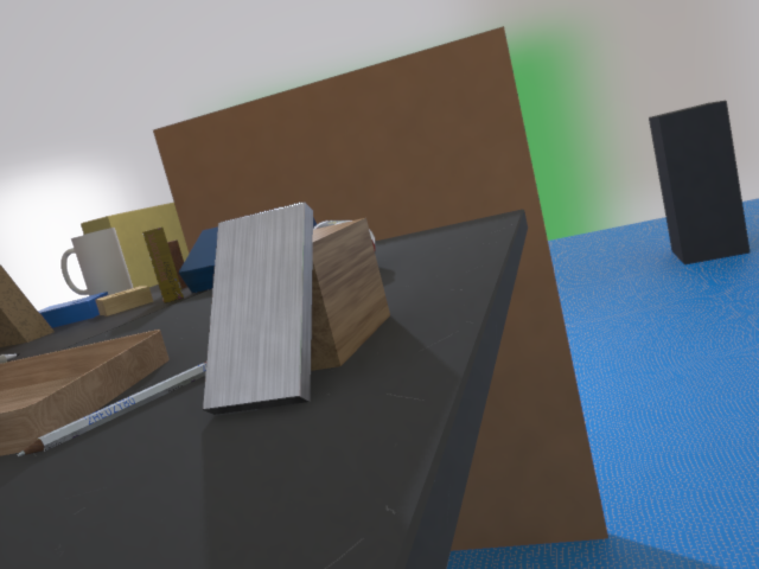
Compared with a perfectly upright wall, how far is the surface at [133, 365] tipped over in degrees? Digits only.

0

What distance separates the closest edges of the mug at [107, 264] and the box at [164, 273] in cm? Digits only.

14.4

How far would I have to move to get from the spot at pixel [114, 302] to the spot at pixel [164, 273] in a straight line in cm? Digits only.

9.1

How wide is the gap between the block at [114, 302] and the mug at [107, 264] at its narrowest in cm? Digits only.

7.7

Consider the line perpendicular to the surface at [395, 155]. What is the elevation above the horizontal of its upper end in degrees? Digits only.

0

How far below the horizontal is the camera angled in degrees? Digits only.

9

